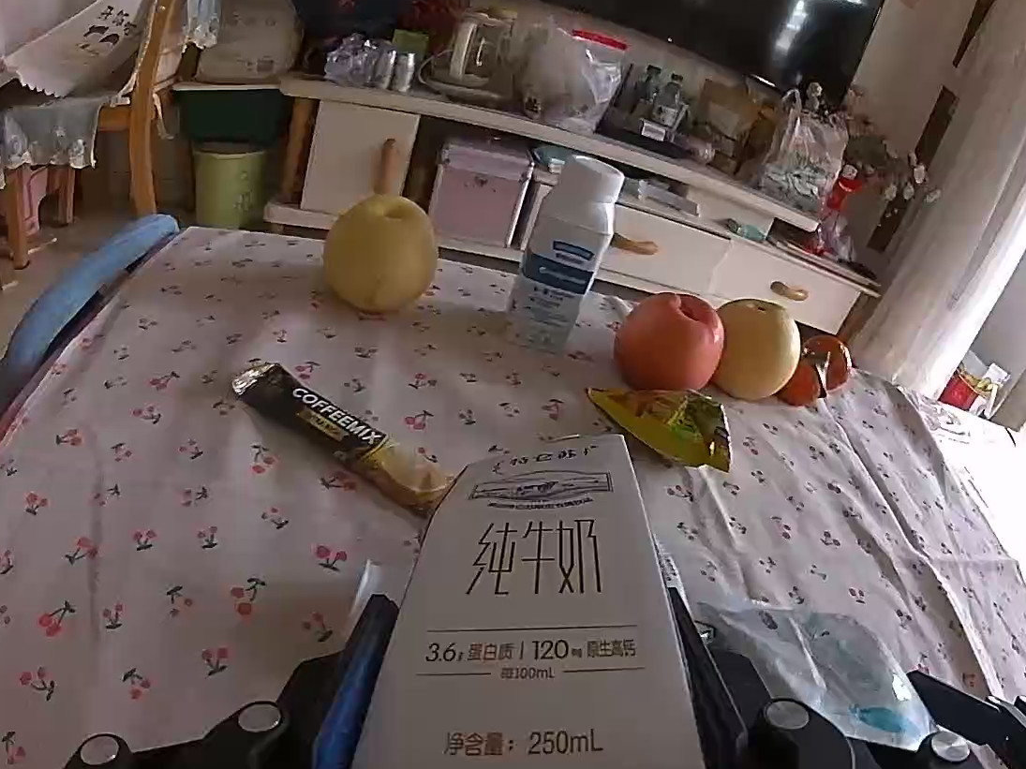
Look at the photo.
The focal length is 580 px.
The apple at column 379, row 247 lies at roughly 34.7 cm from the camera.
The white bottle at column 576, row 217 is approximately 4.9 cm in width.
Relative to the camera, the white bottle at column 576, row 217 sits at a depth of 34.2 cm.
